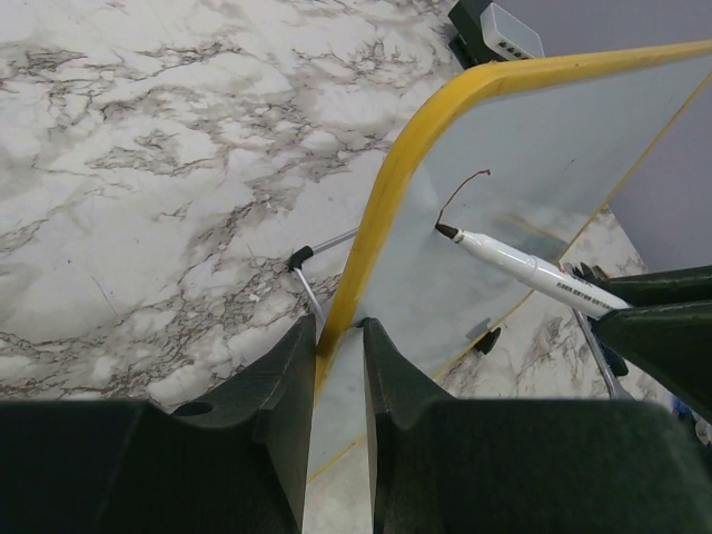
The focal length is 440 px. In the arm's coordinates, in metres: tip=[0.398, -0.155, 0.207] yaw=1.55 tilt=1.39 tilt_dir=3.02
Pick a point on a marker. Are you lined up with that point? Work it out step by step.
Marker: at (532, 272)
Spot straight below the gripper: (340, 327)
Gap right in the picture ≈ 0.047 m
Gap up in the picture ≈ 0.013 m
Picture right, in the arm's axes = (cos(yaw), sin(yaw)) = (cos(1.55), sin(1.55)) = (0.021, 1.000)
Picture up, in the arm's axes = (-sin(yaw), cos(yaw)) = (-1.000, 0.021)
Move = gap right * picture right + gap up * picture up = 0.047 * (0.021, 1.000) + 0.013 * (-1.000, 0.021) = (-0.012, 0.047) m
Target = tip + move = (0.398, -0.155) + (-0.012, 0.047) = (0.386, -0.108) m
Length of the move = sqrt((-0.012)^2 + 0.047^2) = 0.049 m
Lined up (within 0.02 m)? 0.049 >= 0.02, so no
